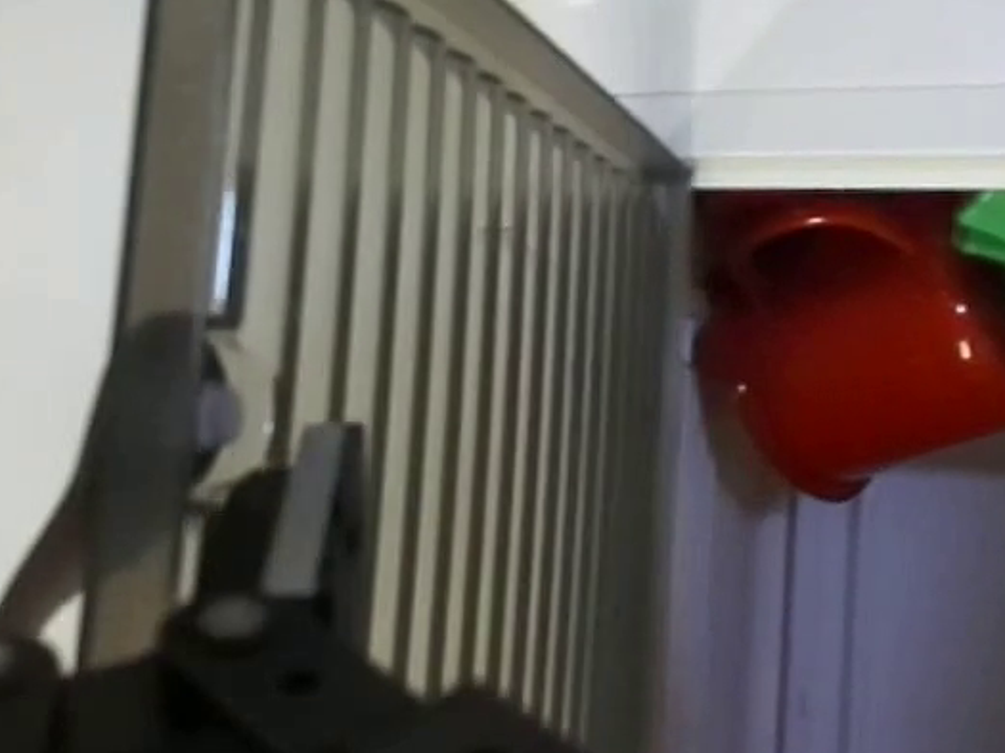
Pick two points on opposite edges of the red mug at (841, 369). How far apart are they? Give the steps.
Physical size ≈ 9.4 cm
Opposite edges: (755, 450), (962, 256)
Size in the image = √((962 - 755)² + (450 - 256)²) = 284 px
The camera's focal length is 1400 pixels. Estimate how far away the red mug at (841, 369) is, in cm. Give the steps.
Distance from the camera = focal length × physical size / size in the image = 1400 × 9.4 / 284 = 46.3 cm
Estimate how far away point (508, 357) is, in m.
0.25
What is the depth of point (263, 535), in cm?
13.6
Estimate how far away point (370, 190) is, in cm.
19.5
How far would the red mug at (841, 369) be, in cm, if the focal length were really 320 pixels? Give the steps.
Distance from the camera = focal length × physical size / size in the image = 320 × 9.4 / 284 = 10.6 cm
